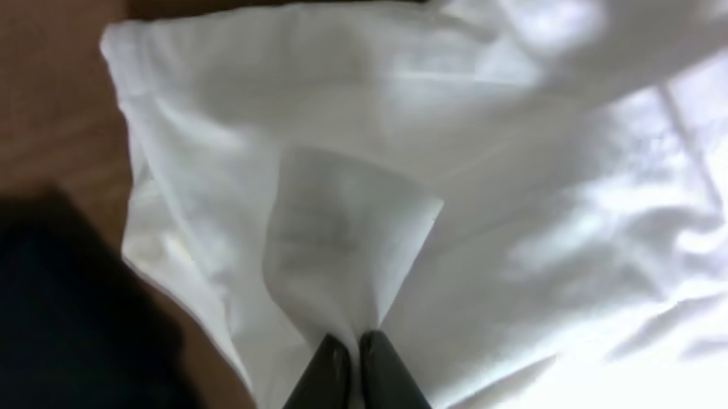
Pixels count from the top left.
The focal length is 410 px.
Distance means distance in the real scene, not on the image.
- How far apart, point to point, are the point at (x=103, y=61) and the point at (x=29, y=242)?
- 7.9 cm
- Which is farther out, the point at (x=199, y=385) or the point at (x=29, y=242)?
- the point at (x=199, y=385)
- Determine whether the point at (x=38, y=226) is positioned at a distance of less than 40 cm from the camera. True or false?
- true
